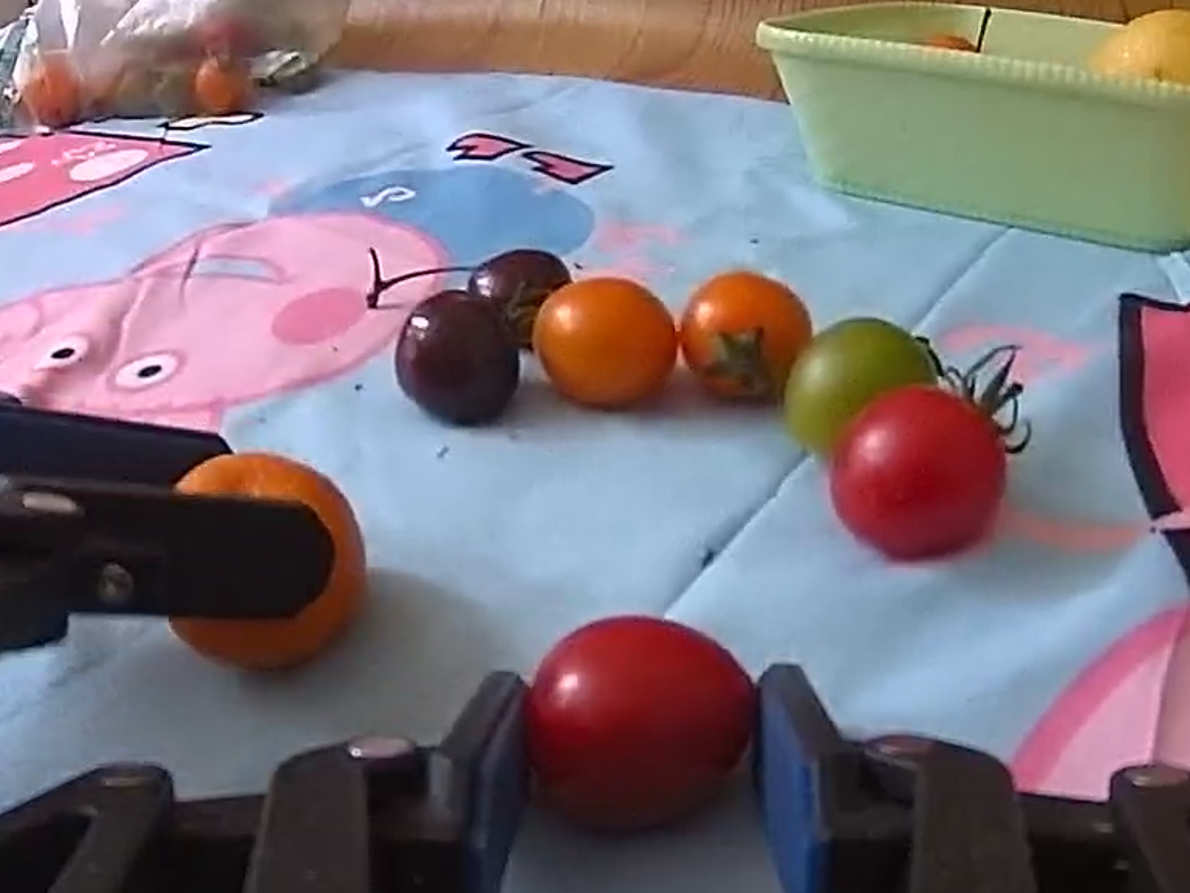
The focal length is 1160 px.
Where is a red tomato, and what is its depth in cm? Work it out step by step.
Position in the image: (642, 708)
Edges: (640, 616), (640, 830)
Size in pixels = 830 - 616 = 214 px
True size ≈ 2.6 cm
Depth = focal length × true size / size in pixels = 1160 × 2.6 / 214 = 14.1 cm
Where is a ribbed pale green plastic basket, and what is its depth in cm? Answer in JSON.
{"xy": [1003, 135], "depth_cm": 32.3}
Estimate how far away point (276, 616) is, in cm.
15.6
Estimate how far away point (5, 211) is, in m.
0.441
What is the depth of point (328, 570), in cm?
16.4
